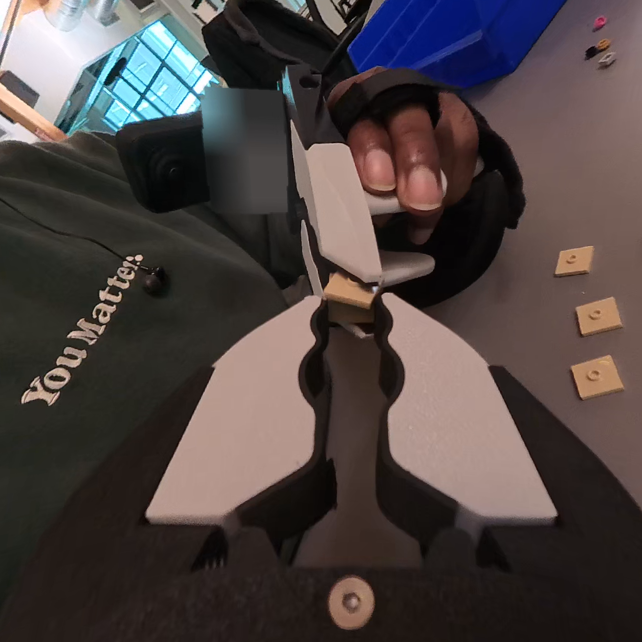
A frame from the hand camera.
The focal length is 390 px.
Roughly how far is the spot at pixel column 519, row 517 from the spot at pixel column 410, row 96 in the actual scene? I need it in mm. ~143 millimeters.
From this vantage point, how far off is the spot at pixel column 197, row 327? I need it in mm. ~279 millimeters.
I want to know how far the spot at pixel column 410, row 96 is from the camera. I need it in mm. ~145 millimeters.
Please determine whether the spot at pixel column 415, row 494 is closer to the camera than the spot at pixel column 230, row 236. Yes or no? Yes.
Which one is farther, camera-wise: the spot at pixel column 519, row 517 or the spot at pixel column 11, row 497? The spot at pixel column 11, row 497.
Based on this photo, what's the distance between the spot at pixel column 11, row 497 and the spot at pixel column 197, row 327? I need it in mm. ~129 millimeters.
